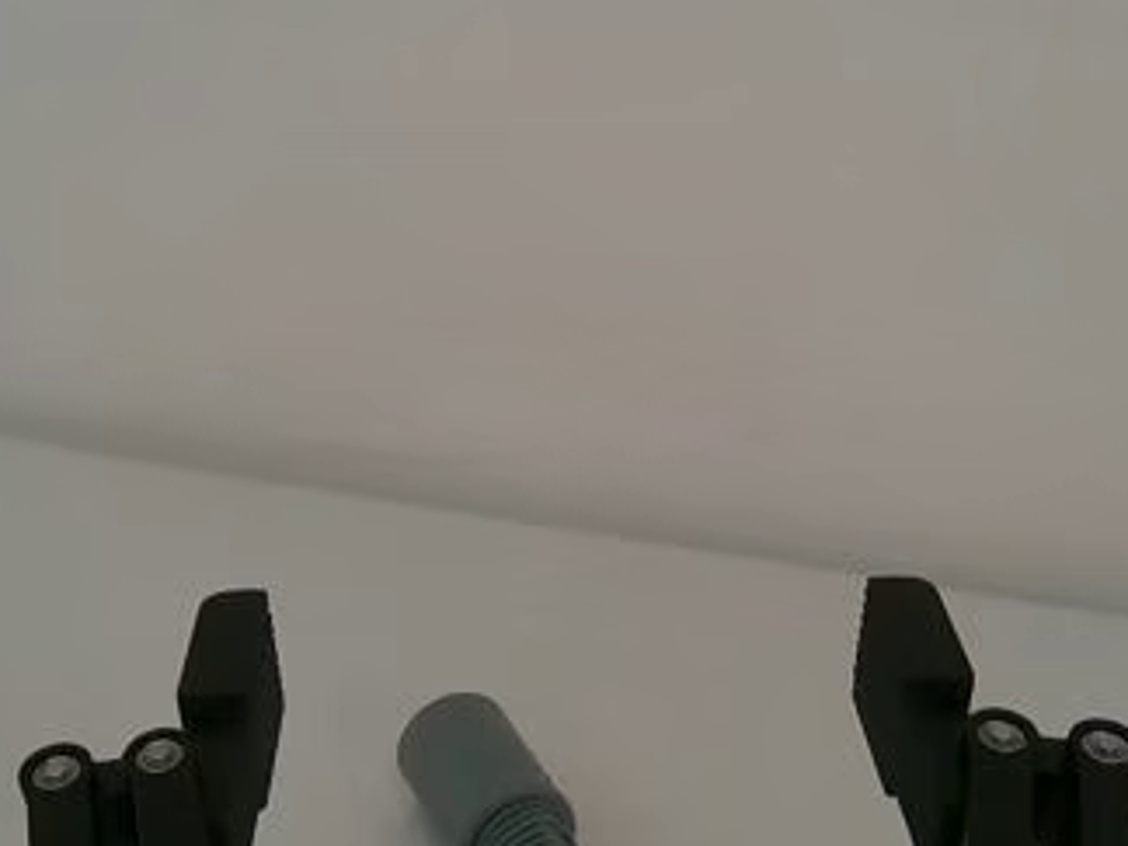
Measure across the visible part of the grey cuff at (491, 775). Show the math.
Real span: about 2.5 cm
Edge pixels: (430, 815), (529, 751)
Span in pixels = sqrt((529 - 430)^2 + (815 - 751)^2) = 118 px
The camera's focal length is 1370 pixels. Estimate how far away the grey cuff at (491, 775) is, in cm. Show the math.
Distance from the camera = focal length * real span / span in pixels = 1370 * 2.5 / 118 = 29.0 cm
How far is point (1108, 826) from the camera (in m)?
0.14
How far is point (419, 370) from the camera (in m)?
0.44
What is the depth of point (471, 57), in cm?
37.8
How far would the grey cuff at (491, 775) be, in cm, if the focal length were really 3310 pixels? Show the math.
Distance from the camera = focal length * real span / span in pixels = 3310 * 2.5 / 118 = 70.1 cm
